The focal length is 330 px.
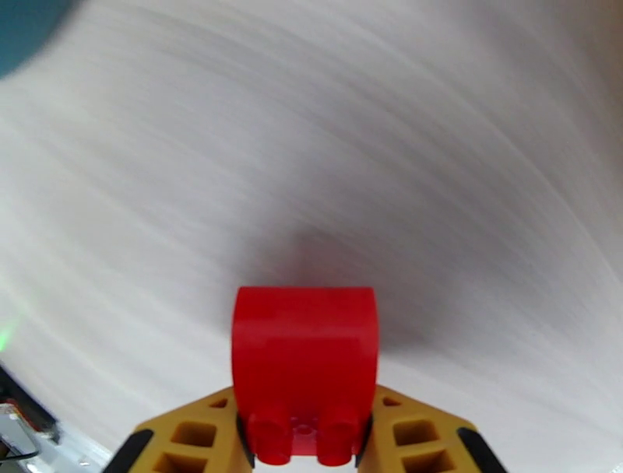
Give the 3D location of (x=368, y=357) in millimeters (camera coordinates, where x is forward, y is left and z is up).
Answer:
(65, -13, -24)

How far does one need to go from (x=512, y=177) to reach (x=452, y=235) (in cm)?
2.5

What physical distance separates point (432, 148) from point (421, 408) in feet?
0.218

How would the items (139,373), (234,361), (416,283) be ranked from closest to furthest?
(234,361) < (416,283) < (139,373)

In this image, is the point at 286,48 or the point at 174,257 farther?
the point at 174,257

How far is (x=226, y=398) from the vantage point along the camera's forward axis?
0.079 meters

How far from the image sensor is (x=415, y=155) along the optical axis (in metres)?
0.078

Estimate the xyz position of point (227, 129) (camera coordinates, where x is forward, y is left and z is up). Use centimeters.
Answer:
(8.0, 2.1, 2.9)

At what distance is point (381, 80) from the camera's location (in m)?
0.071

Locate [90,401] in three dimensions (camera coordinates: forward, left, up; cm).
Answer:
(14.4, 13.3, -9.8)

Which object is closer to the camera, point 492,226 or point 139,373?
point 492,226

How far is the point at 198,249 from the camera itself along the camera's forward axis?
9.4 cm

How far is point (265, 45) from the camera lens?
0.231 feet

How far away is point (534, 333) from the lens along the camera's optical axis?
0.314 feet

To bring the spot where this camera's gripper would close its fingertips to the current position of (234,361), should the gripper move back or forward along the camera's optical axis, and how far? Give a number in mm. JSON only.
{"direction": "back", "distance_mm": 25}

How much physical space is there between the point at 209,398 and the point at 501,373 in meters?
0.108

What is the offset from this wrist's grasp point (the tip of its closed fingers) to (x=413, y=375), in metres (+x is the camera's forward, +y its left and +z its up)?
(0.016, -0.036, 0.000)

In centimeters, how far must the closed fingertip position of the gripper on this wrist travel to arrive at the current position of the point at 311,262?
4.3

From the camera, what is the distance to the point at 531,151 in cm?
7.3

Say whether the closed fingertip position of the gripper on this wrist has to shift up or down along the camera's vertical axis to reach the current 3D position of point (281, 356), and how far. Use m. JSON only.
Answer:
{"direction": "up", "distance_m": 0.025}

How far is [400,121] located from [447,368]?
8.6cm

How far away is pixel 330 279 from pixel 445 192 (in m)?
0.041

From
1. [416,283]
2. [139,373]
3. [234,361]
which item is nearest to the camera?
[234,361]

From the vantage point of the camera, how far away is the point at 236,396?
6.6 centimetres

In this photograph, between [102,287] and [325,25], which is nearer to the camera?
[325,25]

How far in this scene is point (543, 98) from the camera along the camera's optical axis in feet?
0.216

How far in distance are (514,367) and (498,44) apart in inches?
4.53
